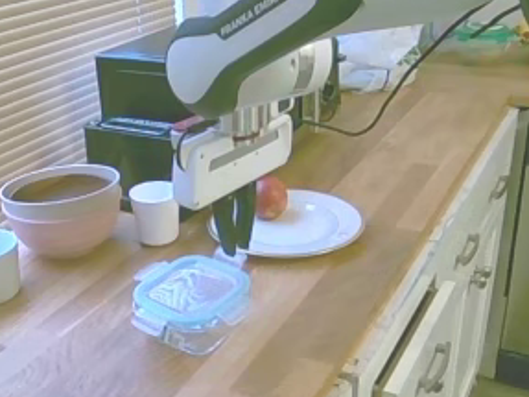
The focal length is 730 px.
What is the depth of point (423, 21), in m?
0.573
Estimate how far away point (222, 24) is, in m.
0.650
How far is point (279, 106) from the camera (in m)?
0.876
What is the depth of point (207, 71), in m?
0.677
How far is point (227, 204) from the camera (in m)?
0.902
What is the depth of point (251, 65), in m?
0.640
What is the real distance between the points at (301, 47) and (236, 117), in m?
0.223
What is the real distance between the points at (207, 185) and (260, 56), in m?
0.238
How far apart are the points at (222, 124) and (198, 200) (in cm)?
9.1
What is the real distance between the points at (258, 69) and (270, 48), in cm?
3.0
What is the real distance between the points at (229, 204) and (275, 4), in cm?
33.7
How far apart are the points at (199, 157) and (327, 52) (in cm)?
18.0
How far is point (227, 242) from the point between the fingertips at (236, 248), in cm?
1.8
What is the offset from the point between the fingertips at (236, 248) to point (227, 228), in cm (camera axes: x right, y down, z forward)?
-1.3, -2.6, -2.7
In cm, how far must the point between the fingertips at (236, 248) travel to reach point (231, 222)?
5.1
